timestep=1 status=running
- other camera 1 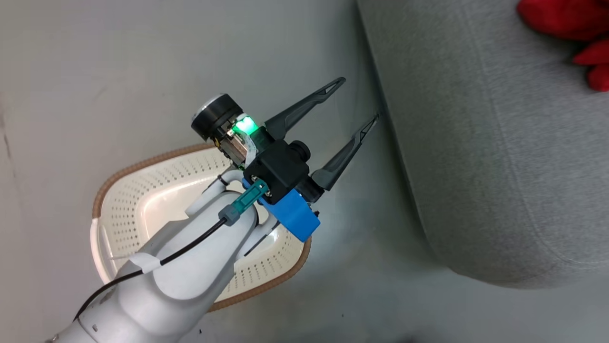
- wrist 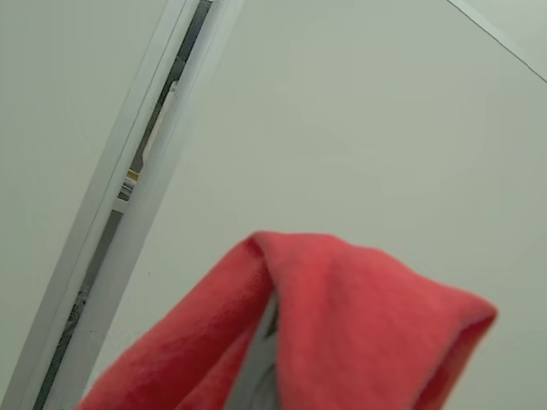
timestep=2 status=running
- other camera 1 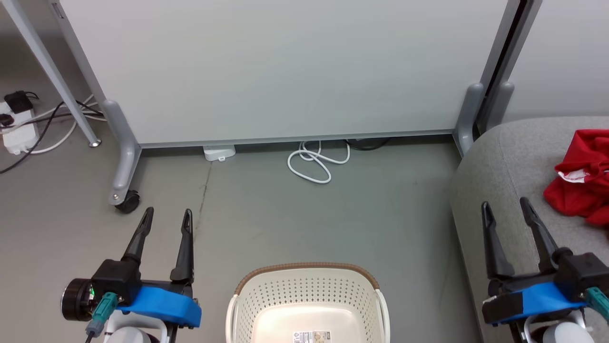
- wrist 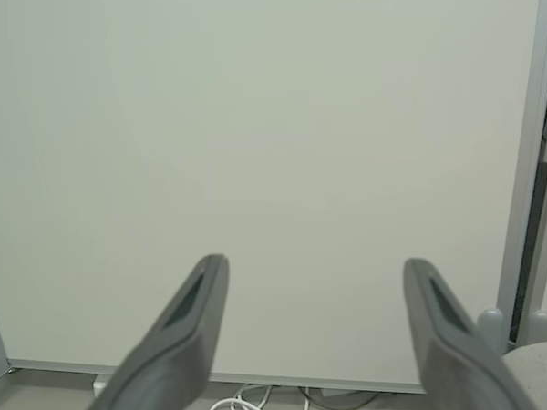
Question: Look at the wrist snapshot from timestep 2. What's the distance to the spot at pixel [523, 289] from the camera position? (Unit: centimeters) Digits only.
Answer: 69.5

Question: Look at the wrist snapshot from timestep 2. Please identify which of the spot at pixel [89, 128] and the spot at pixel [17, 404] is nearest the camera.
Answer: spot at pixel [89, 128]

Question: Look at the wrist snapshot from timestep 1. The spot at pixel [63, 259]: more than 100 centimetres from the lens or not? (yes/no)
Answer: No

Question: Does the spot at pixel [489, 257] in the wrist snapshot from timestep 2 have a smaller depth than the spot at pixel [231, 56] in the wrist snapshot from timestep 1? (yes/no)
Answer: No

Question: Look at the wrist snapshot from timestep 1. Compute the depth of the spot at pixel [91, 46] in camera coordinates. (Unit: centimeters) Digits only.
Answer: 51.5

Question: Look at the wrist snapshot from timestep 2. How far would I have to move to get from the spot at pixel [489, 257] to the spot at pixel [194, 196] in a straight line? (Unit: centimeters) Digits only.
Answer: 48.7

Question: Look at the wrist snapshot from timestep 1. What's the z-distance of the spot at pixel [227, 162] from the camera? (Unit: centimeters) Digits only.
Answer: 57.8

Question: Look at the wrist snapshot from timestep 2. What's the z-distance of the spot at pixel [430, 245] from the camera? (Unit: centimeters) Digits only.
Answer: 68.9

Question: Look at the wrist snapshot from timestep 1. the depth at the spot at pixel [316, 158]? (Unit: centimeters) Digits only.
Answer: 62.7

